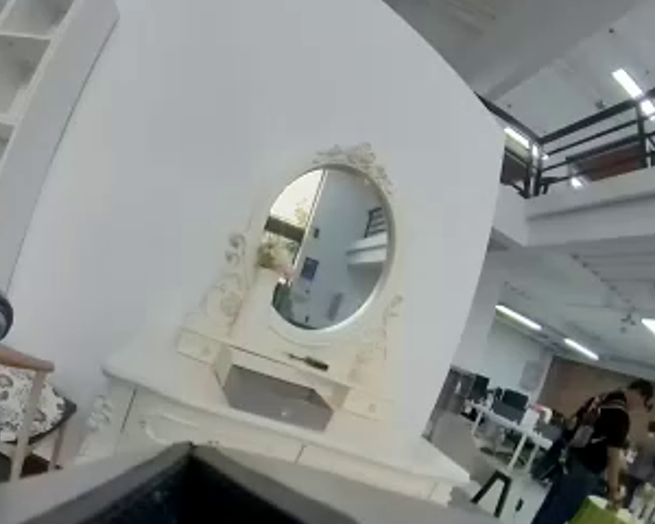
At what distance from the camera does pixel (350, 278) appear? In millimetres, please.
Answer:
That's 1194 millimetres.
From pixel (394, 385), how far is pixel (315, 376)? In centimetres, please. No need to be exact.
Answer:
That's roughly 37 centimetres.
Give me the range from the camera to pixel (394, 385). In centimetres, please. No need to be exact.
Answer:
Its depth is about 120 centimetres.
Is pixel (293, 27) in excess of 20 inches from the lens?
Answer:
yes
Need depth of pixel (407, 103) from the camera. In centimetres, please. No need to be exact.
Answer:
127 centimetres or so.
